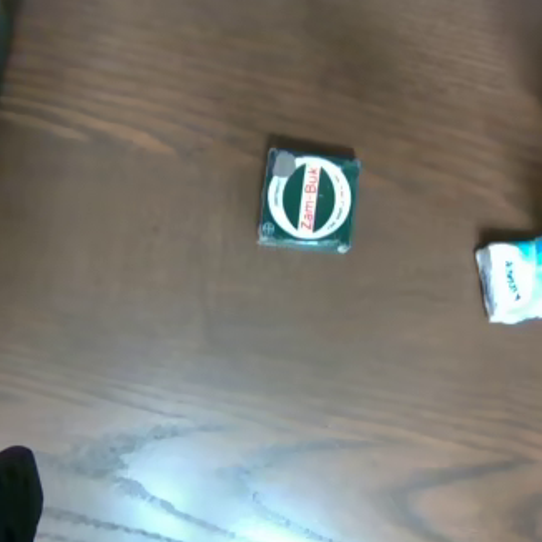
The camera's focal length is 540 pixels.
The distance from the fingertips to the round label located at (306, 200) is 0.28 meters.
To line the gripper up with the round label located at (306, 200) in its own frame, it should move 0.01 meters to the right and 0.03 meters down.
